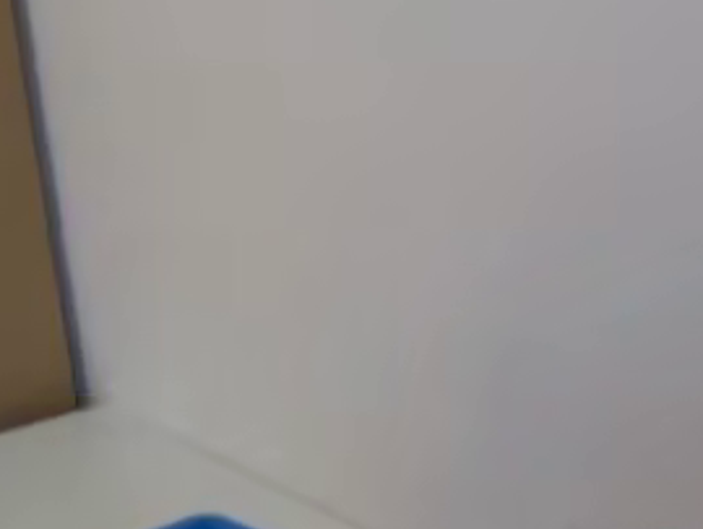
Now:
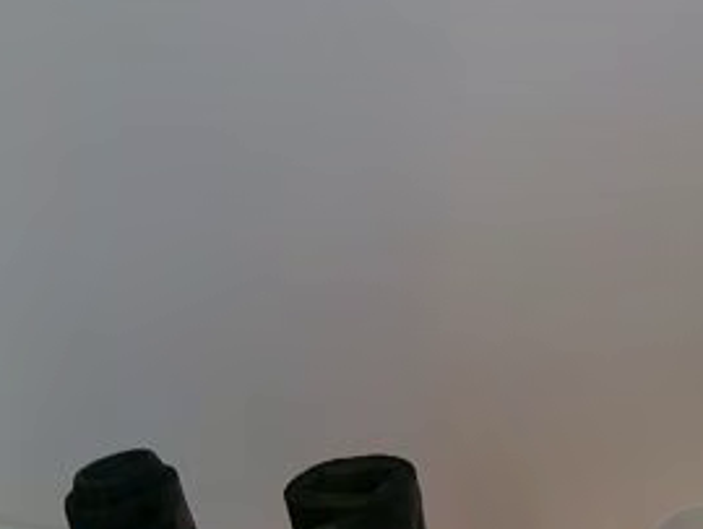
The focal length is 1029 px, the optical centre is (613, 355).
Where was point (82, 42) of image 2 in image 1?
[588, 56]
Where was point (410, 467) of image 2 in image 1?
out of view
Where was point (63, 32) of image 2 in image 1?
[571, 43]
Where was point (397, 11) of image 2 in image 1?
out of view
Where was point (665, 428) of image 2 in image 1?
out of view
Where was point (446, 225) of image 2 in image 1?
out of view
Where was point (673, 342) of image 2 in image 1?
out of view
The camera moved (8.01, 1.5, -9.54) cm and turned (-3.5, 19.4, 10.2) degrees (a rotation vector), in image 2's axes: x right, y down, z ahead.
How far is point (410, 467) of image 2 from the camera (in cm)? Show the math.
In image 1: out of view, so can't triangulate
Depth by eye ~ 37.0 cm
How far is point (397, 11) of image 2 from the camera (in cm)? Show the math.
In image 1: out of view, so can't triangulate
Depth by eye ~ 44.7 cm
